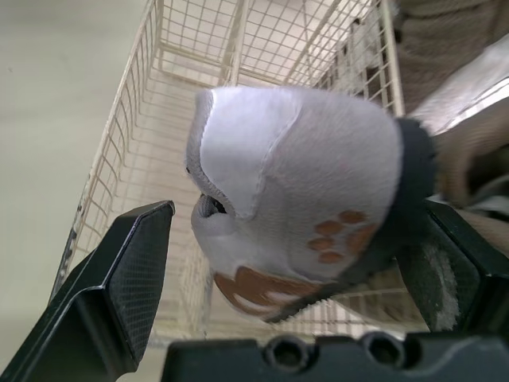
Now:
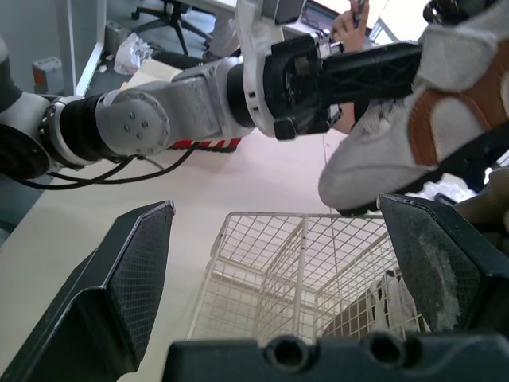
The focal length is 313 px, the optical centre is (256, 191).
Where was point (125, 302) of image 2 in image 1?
on the gripper
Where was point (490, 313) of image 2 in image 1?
on the gripper
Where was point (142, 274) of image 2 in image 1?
on the gripper
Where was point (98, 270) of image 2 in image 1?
on the gripper
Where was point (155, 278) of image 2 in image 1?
on the gripper
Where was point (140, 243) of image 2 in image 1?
on the gripper
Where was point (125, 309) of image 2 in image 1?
on the gripper
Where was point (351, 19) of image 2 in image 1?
out of view
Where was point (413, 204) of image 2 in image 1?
on the gripper
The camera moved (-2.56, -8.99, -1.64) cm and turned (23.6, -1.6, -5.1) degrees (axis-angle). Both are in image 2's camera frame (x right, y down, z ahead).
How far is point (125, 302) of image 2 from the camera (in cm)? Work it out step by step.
Same point in image 1: it moves with the camera, so can't triangulate
Depth ≈ 6.5 cm
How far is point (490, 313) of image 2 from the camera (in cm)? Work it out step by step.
Same point in image 1: it moves with the camera, so can't triangulate
Depth ≈ 6.0 cm
